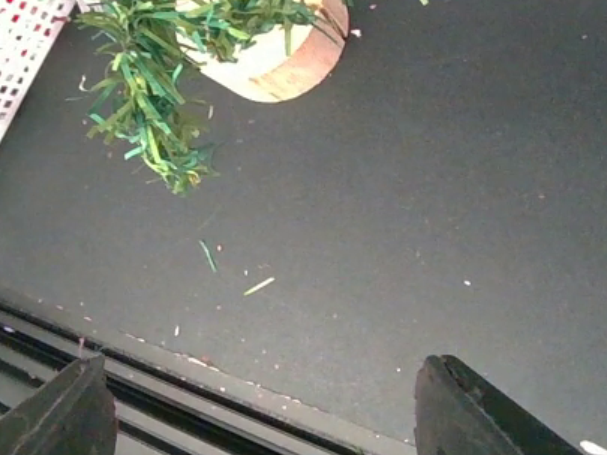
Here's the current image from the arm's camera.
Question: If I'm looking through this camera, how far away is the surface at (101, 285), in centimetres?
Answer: 41

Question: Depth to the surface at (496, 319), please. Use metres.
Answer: 0.32

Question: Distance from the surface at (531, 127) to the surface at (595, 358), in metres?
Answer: 0.12

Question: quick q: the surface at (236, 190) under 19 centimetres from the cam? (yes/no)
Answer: no

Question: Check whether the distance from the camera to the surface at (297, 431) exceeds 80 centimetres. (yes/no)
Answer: no

